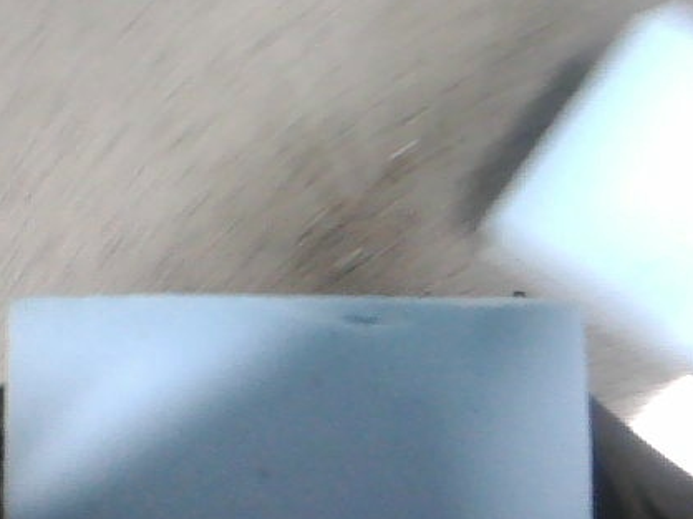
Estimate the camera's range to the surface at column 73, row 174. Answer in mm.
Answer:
265
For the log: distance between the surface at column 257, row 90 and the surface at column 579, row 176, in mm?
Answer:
116
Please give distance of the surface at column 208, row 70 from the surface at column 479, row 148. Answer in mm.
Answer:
91
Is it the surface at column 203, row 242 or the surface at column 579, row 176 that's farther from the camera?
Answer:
surface at column 203, row 242
